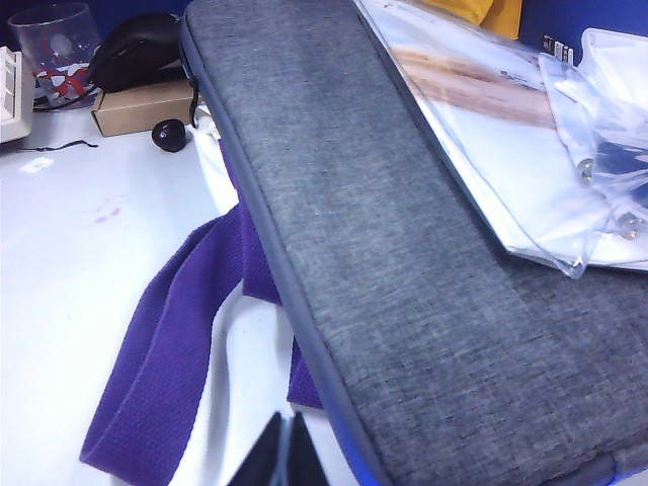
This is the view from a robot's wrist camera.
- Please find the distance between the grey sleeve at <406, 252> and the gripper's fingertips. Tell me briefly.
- About 0.100 m from the grey sleeve at <406, 252>.
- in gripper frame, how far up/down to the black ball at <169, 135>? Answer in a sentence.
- It's 0.053 m down.
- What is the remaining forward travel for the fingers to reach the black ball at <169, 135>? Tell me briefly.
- 0.335 m ahead.
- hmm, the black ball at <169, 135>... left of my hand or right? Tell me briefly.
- The black ball at <169, 135>? left.
